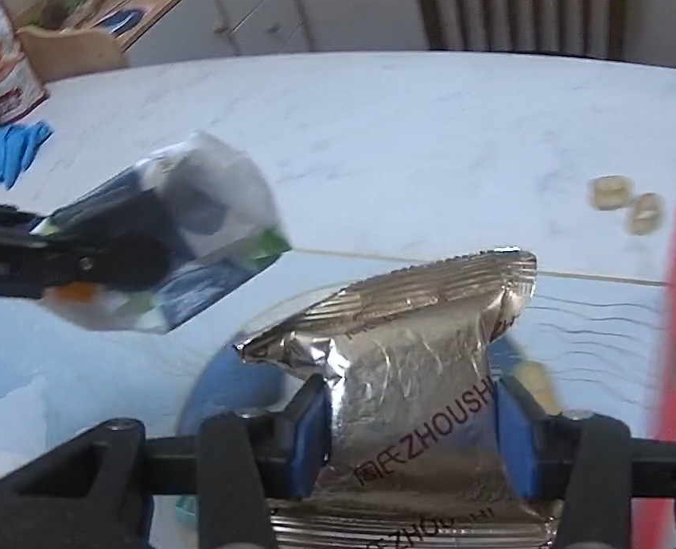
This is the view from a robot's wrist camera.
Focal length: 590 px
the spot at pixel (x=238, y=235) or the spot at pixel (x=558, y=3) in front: the spot at pixel (x=238, y=235)
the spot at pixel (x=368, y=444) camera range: 13.1 cm
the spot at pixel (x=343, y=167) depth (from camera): 54.1 cm
